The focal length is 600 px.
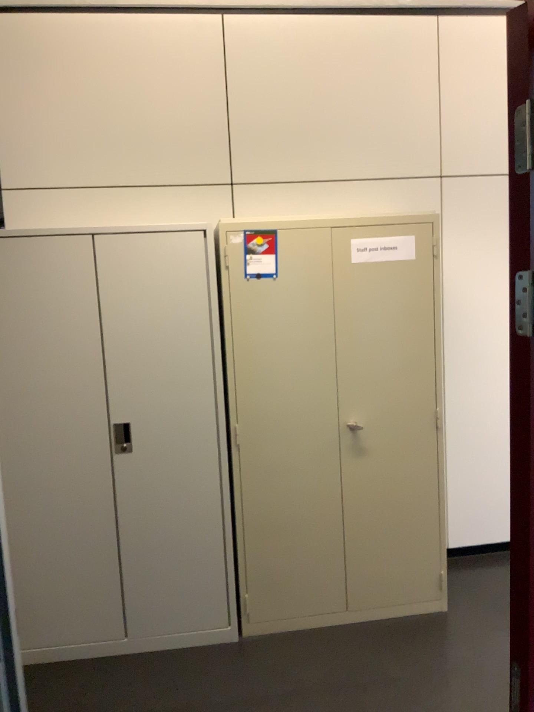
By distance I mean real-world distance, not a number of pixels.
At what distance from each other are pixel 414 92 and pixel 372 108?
25 centimetres

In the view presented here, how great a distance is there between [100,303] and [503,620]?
2.34 m

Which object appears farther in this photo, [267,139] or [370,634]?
[267,139]

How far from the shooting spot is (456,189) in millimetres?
3215

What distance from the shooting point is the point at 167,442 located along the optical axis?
8.54 ft

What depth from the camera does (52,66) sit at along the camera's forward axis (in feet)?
9.43

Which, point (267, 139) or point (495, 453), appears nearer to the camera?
point (267, 139)

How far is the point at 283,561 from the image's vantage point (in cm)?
276

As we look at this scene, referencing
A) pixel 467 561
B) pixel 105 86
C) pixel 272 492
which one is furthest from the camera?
pixel 467 561

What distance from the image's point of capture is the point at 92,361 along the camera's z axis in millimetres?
2535

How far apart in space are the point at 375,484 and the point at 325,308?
33.6 inches

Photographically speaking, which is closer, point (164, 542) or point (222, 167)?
point (164, 542)

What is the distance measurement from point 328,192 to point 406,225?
0.61 m

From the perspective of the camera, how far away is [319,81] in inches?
121

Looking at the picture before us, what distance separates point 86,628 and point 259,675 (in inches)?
31.1

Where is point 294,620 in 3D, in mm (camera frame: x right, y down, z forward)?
(136, 1276, 2795)

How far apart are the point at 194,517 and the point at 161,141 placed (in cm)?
183

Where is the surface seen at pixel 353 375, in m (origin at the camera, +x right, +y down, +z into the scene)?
(0.40, 0.12, 2.71)

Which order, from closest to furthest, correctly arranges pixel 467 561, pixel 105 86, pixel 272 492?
pixel 272 492
pixel 105 86
pixel 467 561

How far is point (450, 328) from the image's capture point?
318 centimetres

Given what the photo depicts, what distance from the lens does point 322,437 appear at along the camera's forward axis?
107 inches

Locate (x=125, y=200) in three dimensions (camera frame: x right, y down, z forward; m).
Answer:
(-0.70, -0.74, 2.98)

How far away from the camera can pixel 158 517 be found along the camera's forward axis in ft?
8.63
